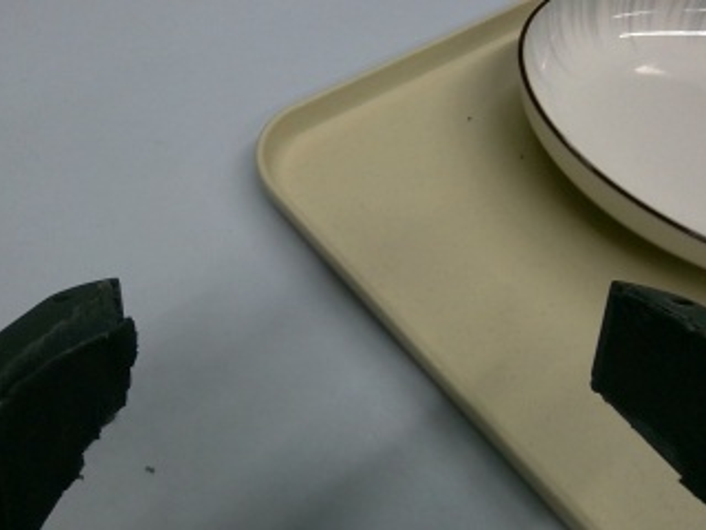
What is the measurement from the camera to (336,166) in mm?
202

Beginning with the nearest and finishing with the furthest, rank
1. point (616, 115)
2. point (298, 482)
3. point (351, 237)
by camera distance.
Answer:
point (298, 482) → point (351, 237) → point (616, 115)

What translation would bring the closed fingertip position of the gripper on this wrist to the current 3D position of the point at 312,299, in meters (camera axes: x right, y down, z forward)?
(-0.016, 0.005, 0.055)

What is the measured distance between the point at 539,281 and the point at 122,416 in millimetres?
148

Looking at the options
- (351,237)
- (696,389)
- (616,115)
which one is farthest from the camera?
(616,115)

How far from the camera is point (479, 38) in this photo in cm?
25.3

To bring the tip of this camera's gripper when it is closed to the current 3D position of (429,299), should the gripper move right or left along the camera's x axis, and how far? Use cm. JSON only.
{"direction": "right", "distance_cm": 2.5}

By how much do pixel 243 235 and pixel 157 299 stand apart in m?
0.040

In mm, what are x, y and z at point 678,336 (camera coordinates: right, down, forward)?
(50, 11, 78)

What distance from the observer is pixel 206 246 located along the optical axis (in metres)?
0.179

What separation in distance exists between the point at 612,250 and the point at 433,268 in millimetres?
71

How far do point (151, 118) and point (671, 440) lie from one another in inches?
8.70

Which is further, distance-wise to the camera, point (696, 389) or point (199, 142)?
point (199, 142)

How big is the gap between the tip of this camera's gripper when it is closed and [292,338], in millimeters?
54

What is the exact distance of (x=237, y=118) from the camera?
0.720ft

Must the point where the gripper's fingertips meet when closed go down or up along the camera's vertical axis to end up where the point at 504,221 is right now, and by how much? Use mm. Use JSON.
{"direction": "up", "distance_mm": 24}

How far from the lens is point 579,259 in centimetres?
18.6

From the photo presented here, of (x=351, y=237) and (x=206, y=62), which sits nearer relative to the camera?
(x=351, y=237)

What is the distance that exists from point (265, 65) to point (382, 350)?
0.164 meters

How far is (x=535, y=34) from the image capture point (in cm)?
22.0

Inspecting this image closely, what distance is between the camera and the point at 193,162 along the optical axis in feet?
0.664

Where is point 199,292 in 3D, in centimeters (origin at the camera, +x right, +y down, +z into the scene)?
(-5.5, 1.0, 16.7)

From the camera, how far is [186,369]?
5.98 inches

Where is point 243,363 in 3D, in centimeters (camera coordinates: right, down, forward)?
(-3.6, 3.2, 15.4)

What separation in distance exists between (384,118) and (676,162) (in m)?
0.130

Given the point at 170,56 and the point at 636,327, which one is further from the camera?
the point at 170,56

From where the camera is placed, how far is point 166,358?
15.4 centimetres
